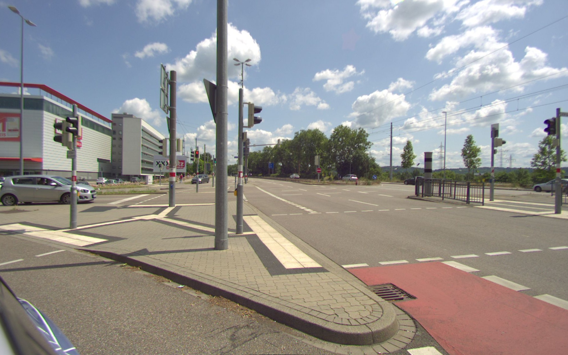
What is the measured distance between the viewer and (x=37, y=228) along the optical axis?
8.89m

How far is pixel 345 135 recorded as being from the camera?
76726mm

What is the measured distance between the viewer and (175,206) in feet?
48.0

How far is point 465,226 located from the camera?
797cm

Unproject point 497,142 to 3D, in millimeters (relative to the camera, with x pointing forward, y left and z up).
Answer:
(14285, -10532, 1595)

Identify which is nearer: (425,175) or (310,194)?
(425,175)

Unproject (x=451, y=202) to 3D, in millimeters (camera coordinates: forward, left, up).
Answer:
(13924, -8131, -1197)

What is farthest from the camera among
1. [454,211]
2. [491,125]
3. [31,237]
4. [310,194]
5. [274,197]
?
[310,194]

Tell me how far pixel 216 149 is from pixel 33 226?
7.68m

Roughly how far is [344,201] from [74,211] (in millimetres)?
12594

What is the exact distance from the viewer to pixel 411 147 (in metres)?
58.9

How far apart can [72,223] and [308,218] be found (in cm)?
777

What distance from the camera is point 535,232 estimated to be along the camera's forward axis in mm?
7039

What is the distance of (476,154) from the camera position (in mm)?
45883

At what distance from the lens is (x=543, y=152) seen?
122 feet

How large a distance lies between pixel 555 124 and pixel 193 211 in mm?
13607

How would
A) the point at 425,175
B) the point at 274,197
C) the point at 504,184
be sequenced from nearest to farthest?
the point at 425,175 < the point at 274,197 < the point at 504,184

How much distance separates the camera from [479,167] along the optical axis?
155ft

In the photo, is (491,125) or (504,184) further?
(504,184)

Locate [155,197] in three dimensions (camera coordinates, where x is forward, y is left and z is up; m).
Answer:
(19.83, 8.35, -1.39)

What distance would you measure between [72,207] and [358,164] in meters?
67.1

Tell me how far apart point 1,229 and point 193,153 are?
1442cm

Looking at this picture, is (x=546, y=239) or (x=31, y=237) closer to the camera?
(x=546, y=239)
